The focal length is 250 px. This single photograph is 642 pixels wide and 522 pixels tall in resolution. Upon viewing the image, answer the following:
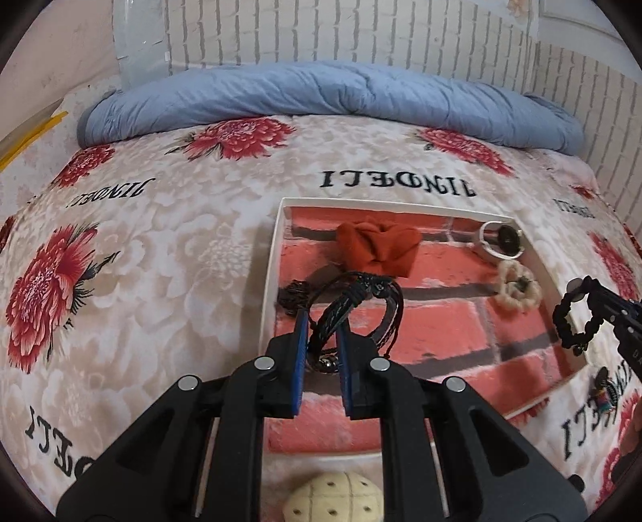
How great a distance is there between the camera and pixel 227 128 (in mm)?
517

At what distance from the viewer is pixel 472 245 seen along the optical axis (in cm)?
27.2

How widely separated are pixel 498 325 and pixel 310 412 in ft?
0.66

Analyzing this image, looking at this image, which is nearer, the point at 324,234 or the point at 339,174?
the point at 324,234

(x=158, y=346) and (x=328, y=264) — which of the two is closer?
(x=158, y=346)

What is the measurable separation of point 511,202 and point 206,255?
0.50 m

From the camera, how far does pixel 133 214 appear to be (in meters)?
0.29

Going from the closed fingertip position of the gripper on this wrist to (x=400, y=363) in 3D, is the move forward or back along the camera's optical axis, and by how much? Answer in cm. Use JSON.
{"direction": "forward", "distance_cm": 4.6}

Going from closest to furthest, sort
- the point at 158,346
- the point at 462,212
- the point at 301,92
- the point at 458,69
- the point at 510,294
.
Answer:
1. the point at 158,346
2. the point at 510,294
3. the point at 462,212
4. the point at 301,92
5. the point at 458,69

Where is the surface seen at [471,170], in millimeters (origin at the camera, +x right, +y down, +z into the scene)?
(314, -178, 427)

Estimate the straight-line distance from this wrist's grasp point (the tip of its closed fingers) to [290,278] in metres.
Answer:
0.10

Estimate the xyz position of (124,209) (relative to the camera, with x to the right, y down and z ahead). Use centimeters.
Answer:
(-31.9, -7.5, 30.3)

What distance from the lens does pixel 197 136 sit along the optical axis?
50.5cm

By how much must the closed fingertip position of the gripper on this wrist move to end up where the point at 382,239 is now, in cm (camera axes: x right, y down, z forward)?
(4.9, -4.7, 6.0)

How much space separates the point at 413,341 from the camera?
0.19m

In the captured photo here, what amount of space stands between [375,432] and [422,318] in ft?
0.36

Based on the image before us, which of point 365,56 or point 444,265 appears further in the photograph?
point 365,56

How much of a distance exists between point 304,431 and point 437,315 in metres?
0.15

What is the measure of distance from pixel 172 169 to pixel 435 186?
47.7 cm

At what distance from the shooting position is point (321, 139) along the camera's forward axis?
0.48m

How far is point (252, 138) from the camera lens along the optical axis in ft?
1.56

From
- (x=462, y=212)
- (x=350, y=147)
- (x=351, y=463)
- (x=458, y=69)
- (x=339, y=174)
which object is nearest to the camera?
(x=351, y=463)

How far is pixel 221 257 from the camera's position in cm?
24.1

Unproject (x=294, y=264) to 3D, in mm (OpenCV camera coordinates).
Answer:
(-26, 8, 240)

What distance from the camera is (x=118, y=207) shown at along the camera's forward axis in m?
0.31

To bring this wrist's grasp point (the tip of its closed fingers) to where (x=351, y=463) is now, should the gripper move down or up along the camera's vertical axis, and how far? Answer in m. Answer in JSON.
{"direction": "down", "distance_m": 0.109}

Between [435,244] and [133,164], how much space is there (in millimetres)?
626
